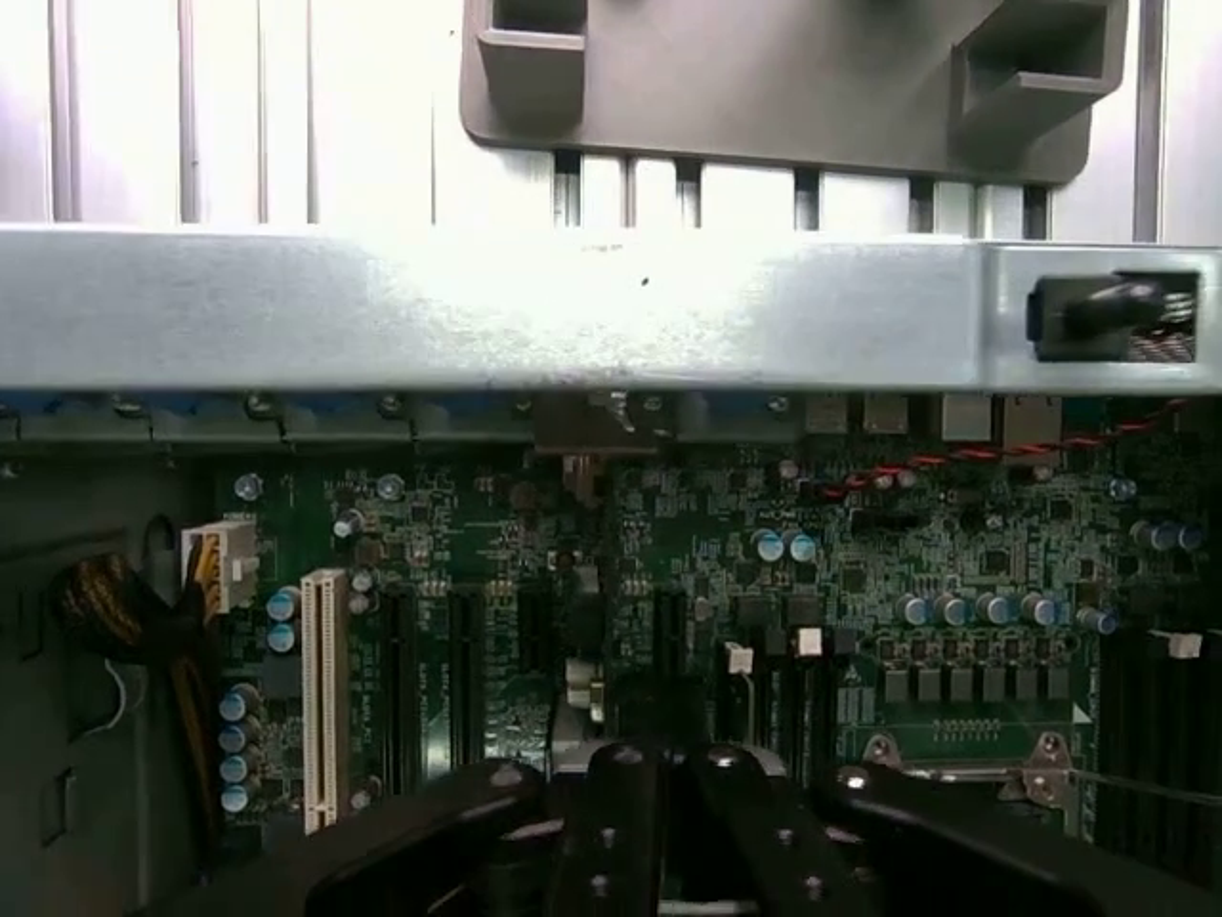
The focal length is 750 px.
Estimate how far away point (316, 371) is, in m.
0.076
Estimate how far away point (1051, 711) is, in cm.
23.7
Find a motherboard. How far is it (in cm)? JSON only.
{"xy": [468, 602], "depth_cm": 22.3}
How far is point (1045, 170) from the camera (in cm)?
24.9
